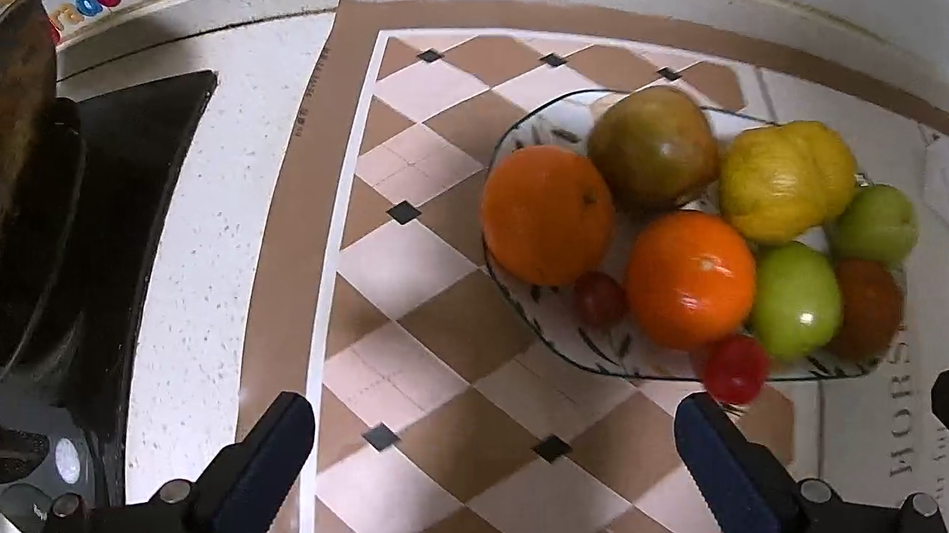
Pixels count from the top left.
| the orange seen at <547, 209> aperture needed (metres) | 0.057 |
| the plate distance from lens (metres) | 0.202 |
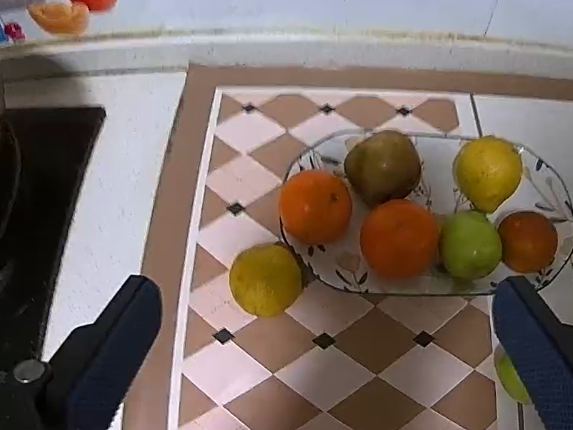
| the dark orange seen at <399, 232> aperture needed (metres) | 0.061 |
| the dark orange seen at <399, 232> distance from lens (metres) | 0.333 |
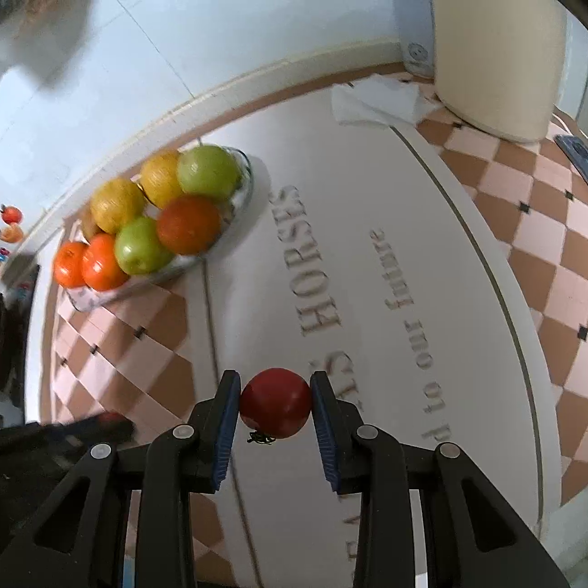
| the small round red tomato seen at <274, 405> aperture needed (metres) | 0.029 |
| the small round red tomato seen at <274, 405> distance from lens (metres) | 0.103 |
